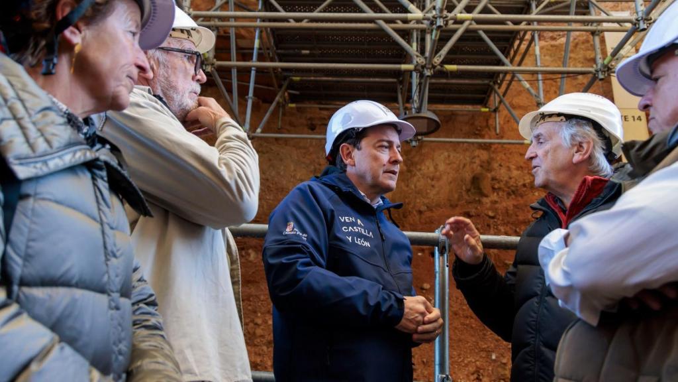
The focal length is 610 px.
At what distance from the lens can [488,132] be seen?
930 cm

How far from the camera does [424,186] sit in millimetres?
9062

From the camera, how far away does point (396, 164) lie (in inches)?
120

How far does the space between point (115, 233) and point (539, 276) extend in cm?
181

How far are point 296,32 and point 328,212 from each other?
18.0 ft

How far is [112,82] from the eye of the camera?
1449mm

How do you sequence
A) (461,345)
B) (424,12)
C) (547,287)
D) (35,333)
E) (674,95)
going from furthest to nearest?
(461,345), (424,12), (547,287), (674,95), (35,333)

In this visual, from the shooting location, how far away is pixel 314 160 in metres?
9.25

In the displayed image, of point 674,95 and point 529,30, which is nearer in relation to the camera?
point 674,95

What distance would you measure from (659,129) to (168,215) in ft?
5.06

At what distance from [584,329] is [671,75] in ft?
2.70

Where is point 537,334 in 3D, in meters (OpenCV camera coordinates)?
(0.78, 0.56, 2.39)

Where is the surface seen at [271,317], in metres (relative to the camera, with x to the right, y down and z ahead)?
(-0.88, 1.64, 7.93)

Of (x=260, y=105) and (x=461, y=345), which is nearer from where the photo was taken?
(x=461, y=345)

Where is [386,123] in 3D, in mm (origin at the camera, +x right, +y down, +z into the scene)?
(246, -349, 3164)

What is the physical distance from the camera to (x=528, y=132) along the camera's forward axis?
367 centimetres

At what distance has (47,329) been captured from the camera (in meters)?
1.04

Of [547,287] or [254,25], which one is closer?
[547,287]

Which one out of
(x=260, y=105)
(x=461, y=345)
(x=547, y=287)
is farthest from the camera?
(x=260, y=105)

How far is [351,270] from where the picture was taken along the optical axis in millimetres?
2521

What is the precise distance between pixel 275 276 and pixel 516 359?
105 centimetres

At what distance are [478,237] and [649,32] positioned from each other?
1.24 meters

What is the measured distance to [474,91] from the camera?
8961 millimetres
